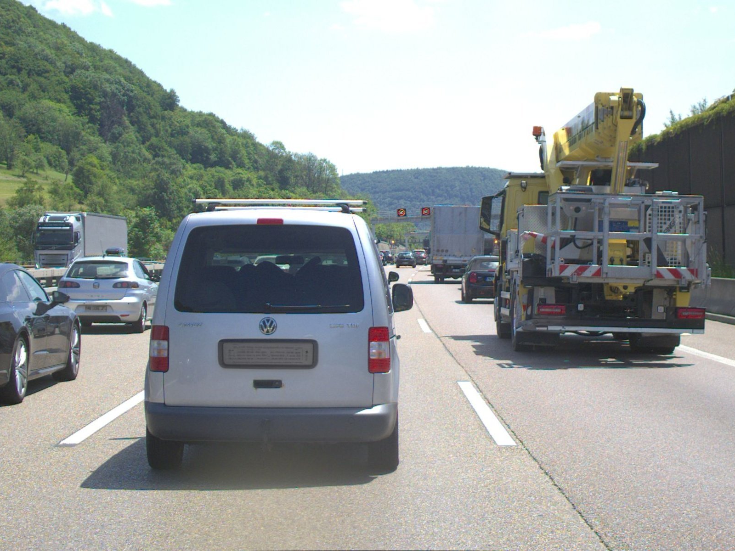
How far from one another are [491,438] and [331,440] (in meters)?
3.33

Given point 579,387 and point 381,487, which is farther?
point 579,387

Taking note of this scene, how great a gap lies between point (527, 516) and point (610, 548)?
92 centimetres

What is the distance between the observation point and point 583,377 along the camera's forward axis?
62.5 feet

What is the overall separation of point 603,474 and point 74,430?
4.89 m

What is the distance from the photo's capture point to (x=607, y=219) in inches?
885

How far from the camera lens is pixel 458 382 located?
1837cm

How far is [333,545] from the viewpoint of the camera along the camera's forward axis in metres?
8.28

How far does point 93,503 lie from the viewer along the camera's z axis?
9.53 metres

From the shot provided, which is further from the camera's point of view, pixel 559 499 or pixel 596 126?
pixel 596 126

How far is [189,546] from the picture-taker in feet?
26.8

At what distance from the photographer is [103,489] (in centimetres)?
1012

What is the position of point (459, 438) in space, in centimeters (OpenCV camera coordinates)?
(76, 133, 1290)

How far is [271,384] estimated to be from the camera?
9893 mm

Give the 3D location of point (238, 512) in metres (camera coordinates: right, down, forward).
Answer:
(-0.76, 1.38, 9.24)

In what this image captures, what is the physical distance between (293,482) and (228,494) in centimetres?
62

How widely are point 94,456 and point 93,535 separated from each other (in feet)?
11.0

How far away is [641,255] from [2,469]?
12.3 meters

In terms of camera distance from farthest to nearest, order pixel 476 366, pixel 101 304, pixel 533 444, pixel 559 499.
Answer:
1. pixel 101 304
2. pixel 476 366
3. pixel 533 444
4. pixel 559 499

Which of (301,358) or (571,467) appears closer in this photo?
(301,358)

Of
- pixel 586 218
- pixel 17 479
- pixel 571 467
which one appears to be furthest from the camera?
pixel 586 218

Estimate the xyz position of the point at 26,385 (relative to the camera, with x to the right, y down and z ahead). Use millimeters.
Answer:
(-3316, 1061, 15317)

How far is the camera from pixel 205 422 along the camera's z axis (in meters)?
9.83
